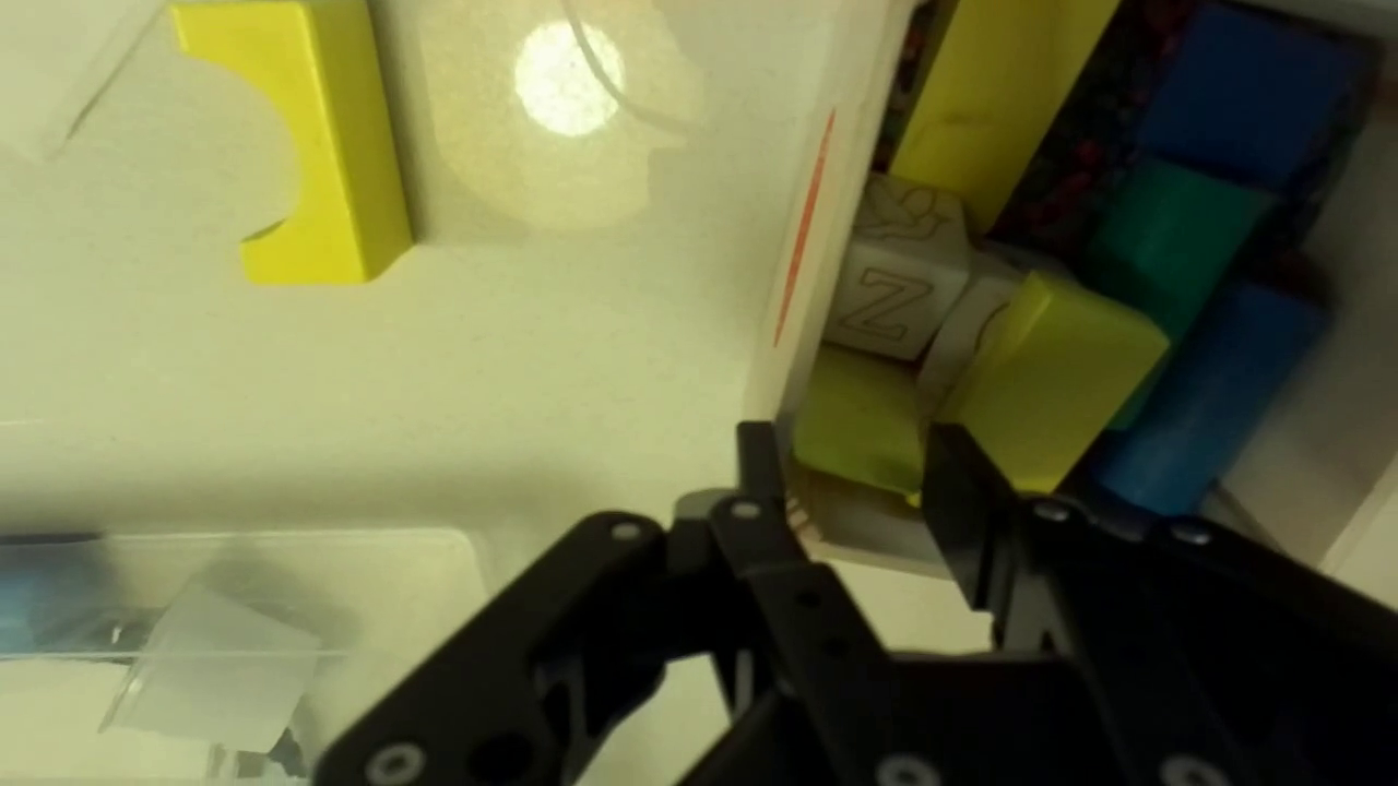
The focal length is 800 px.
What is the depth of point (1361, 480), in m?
0.17
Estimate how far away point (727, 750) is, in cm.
8.3
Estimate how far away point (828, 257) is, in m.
0.14
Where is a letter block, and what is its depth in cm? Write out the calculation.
Pixel: (902, 268)
Endpoints: (882, 356), (929, 186)
Span in pixels = √((929 - 882)² + (356 - 186)²) = 176 px
Real span ≈ 3.9 cm
Depth = focal length · real span / span in pixels = 800 · 3.9 / 176 = 17.7 cm
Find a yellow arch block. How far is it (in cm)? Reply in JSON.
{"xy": [354, 165], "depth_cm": 18.2}
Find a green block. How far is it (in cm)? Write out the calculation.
Pixel: (1173, 241)
Endpoints: (1115, 199), (1225, 272)
Span in pixels = √((1225 - 1115)² + (272 - 199)²) = 132 px
Real span ≈ 2.7 cm
Depth = focal length · real span / span in pixels = 800 · 2.7 / 132 = 16.4 cm
